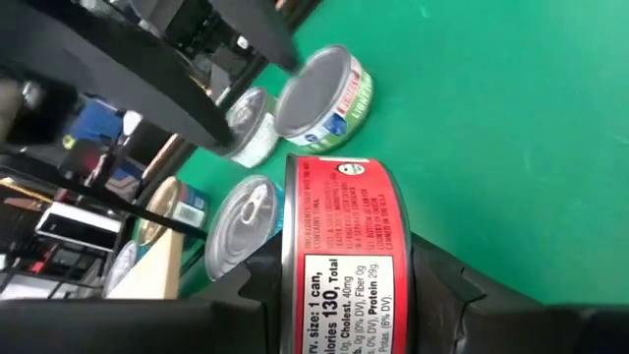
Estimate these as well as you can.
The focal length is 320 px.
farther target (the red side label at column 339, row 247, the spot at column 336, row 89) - the spot at column 336, row 89
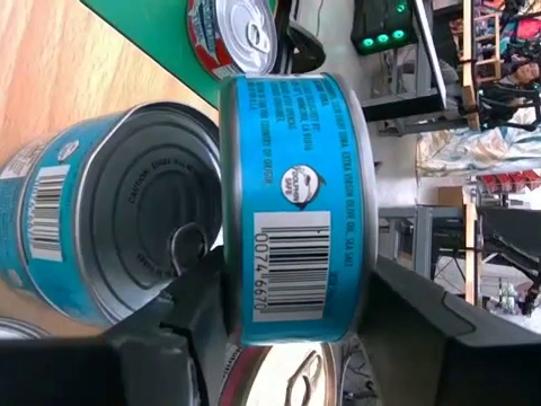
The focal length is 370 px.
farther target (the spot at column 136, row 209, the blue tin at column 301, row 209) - the spot at column 136, row 209
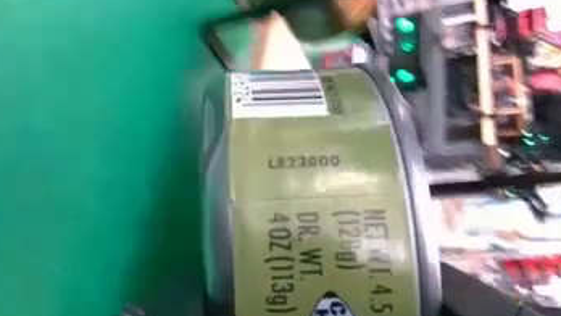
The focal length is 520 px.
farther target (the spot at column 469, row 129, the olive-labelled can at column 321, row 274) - the spot at column 469, row 129
